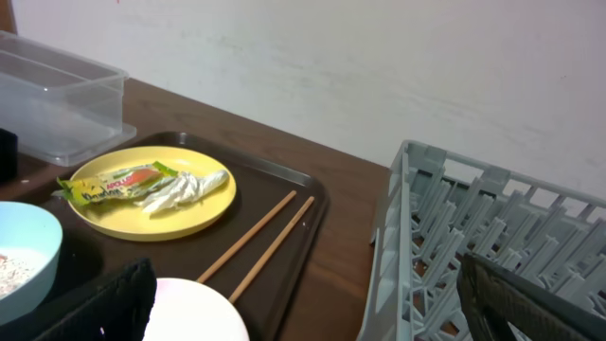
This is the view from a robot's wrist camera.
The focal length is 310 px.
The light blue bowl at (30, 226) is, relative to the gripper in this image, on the left.
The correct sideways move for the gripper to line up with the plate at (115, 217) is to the left.
